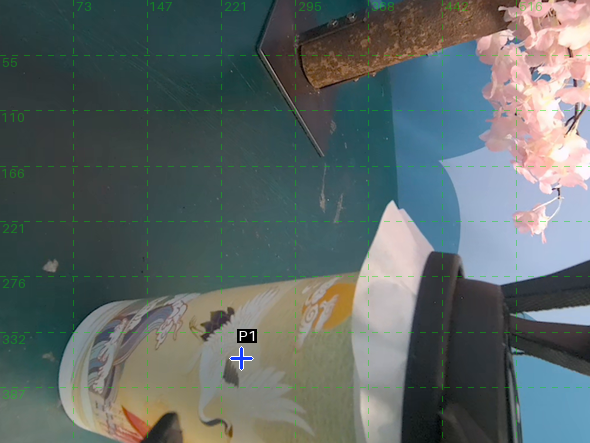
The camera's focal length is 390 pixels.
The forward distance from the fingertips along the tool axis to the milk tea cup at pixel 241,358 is 3 cm.
